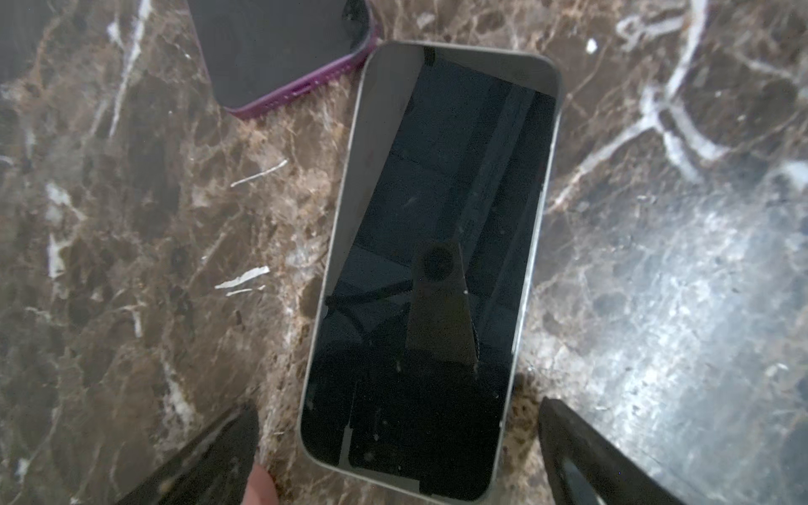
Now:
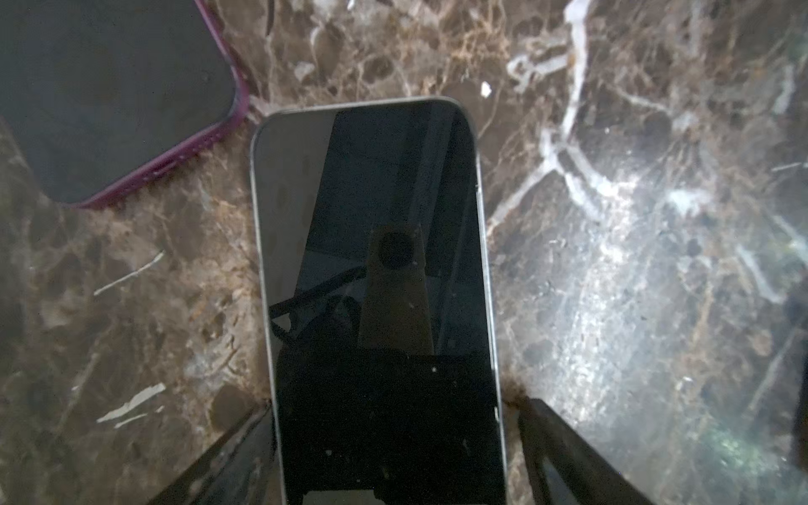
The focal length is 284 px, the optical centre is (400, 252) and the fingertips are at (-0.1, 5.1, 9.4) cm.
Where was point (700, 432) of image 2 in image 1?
[791, 428]
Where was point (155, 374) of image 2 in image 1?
[263, 258]
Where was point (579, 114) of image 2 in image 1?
[688, 75]
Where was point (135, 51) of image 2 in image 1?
out of view
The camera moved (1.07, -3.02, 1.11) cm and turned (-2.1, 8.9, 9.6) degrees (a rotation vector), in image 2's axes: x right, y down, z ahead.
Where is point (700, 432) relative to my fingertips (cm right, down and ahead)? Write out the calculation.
Same point in image 1: (791, 428)
Lens distortion: small
Corrected for the turn = (791, 428) rotated by (2.1, -8.9, -9.6) degrees = (698, 334)
Parallax in y = 334 − 432 = -98 px
Pixels from centre = 334 − 252 = 82 px
Depth = (focal length × move down − pixels from centre × move ahead) ÷ parallax = (284 × (-3.02) − 82 × 1.11) ÷ (-98) = (-857.68 − 91.02) ÷ (-98) = -948.7 ÷ (-98) = 9.7 cm
Right of the camera ≈ 10.3 cm
Down from the camera ≈ 5.8 cm
Offset = (right, down, depth) − fingertips = (10.3, 5.8, 9.7) − (-0.1, 5.1, 9.4) = (10.4, 0.7, 0.3) cm
Between the fingers? no
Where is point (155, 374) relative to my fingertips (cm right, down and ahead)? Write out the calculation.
Same point in image 1: (263, 258)
Lens distortion: small
Corrected for the turn = (263, 258) rotated by (2.1, -8.9, -9.6) degrees = (207, 276)
Parallax in y = 276 − 374 = -98 px
Pixels from centre = 276 − 252 = 24 px
Depth = (focal length × move down − pixels from centre × move ahead) ÷ parallax = (284 × (-3.02) − 24 × 1.11) ÷ (-98) = (-857.68 − 26.64) ÷ (-98) = -884.32 ÷ (-98) = 9.0 cm
Right of the camera ≈ -7.8 cm
Down from the camera ≈ 3.7 cm
Offset = (right, down, depth) − fingertips = (-7.8, 3.7, 9.0) − (-0.1, 5.1, 9.4) = (-7.7, -1.4, -0.4) cm
Between the fingers? no
